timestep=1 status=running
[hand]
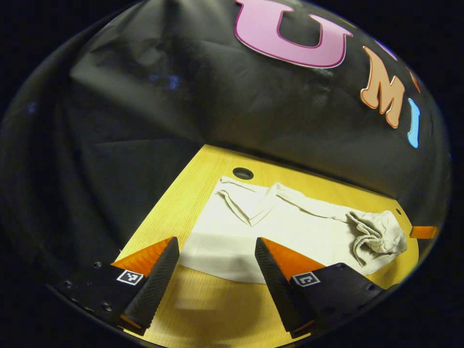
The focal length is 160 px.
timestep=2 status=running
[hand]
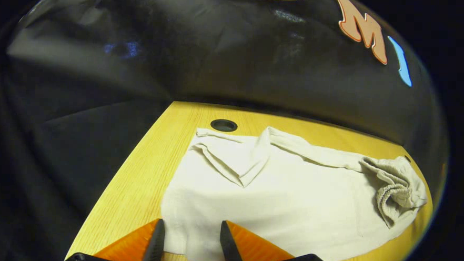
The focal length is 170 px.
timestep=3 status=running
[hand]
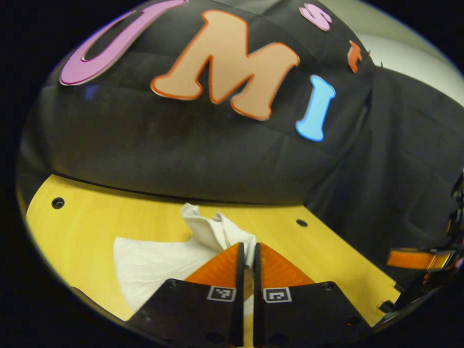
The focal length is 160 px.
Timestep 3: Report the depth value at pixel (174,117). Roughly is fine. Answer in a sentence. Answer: It's roughly 0.31 metres from the lens.
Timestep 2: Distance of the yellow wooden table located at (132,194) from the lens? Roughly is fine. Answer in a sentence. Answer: The depth is 0.14 metres.
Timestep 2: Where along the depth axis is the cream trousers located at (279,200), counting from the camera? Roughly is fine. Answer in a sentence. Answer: It's roughly 0.17 metres from the lens.
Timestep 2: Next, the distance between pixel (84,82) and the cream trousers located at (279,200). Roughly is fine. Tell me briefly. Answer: About 0.46 metres.
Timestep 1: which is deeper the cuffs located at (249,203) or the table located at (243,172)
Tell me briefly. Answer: the table
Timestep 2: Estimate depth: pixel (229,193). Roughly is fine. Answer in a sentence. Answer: I'd say 0.16 metres.
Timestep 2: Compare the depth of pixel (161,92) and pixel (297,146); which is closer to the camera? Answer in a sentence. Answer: It looks like pixel (297,146) is nearer.
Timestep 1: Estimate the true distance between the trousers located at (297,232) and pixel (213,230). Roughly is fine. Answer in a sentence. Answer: I get 0.15 metres.
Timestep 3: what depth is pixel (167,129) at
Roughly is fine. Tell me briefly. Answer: 0.32 metres, roughly.
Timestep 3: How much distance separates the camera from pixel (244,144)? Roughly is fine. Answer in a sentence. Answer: It's roughly 0.40 metres from the lens.
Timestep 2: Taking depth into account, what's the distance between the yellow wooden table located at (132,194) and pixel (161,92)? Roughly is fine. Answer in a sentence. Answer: I'd say 0.32 metres.
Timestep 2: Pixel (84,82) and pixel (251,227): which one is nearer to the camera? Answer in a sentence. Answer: Pixel (251,227) is nearer.
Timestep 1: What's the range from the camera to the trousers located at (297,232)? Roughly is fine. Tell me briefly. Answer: Maybe 0.24 metres.
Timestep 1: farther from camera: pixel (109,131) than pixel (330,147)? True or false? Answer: false
